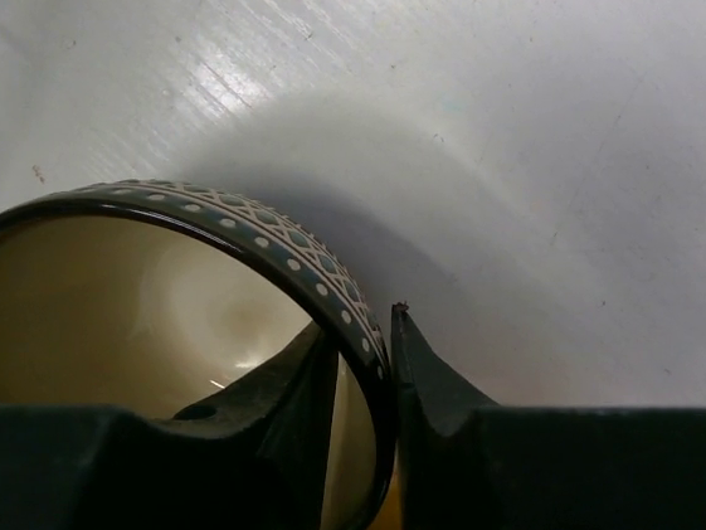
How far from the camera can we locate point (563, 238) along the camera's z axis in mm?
138

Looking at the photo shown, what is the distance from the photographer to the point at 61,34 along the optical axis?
0.142 metres

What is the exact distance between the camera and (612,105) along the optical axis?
12.0cm

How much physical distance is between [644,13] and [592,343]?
0.304 feet

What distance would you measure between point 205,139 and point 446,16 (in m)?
0.075

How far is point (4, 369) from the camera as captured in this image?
134 mm

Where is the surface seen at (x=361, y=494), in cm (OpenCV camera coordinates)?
(0.2, 5.5, 11.8)

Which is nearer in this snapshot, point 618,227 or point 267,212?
point 267,212

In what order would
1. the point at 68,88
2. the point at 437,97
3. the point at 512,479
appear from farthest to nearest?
the point at 68,88, the point at 437,97, the point at 512,479

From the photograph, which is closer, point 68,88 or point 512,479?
point 512,479

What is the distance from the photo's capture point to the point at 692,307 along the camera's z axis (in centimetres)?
13.9

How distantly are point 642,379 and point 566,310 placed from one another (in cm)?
3.6

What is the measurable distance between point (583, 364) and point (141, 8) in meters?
0.166

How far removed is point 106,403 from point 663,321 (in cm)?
17.1

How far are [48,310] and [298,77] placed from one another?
0.091 metres

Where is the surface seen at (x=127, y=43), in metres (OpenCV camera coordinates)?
(-0.062, -0.061, 0.139)

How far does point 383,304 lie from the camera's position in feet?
0.522

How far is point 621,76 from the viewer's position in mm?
116

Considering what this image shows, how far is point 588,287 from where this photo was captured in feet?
0.468

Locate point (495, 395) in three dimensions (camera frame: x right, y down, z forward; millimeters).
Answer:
(49, 45, 167)

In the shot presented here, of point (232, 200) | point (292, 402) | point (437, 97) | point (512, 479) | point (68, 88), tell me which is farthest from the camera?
point (68, 88)

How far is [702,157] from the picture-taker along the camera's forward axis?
120mm
